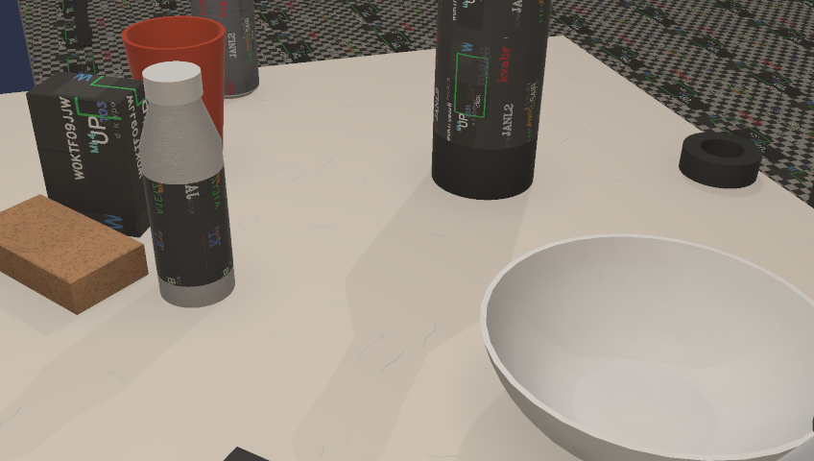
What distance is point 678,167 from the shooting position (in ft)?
2.284

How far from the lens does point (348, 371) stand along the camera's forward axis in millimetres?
485

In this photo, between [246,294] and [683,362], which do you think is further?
[246,294]

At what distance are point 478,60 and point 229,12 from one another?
0.845 feet

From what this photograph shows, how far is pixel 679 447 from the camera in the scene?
1.428 feet

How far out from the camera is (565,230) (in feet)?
2.010

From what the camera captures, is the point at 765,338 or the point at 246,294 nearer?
the point at 765,338

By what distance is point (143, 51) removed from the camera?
0.606 m

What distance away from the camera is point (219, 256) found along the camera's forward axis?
0.522 metres

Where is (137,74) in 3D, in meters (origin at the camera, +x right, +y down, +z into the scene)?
(-0.184, -0.107, 0.622)

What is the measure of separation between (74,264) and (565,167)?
0.362 m

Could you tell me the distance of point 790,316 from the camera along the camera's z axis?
18.12 inches

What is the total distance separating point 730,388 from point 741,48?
3.227m

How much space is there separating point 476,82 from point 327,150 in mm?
157

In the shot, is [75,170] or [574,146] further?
[574,146]

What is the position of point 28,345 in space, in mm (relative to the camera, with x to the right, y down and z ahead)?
(-207, 63, 498)

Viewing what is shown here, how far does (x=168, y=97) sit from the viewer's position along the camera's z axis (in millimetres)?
469
